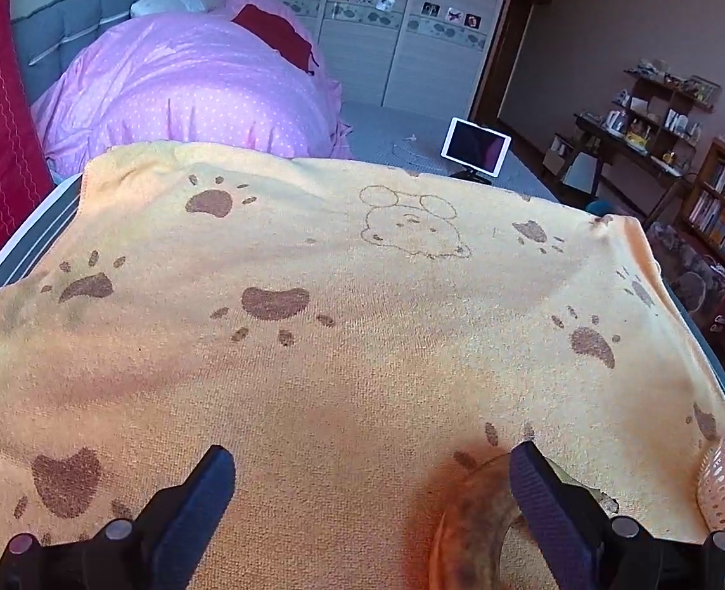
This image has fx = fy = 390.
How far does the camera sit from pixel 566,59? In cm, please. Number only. 326.9
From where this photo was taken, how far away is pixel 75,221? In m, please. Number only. 0.286
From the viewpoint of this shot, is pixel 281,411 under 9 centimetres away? no
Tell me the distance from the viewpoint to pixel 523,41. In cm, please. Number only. 424.1
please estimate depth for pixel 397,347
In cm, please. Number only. 22.8
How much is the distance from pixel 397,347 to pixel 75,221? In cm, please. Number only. 31.0
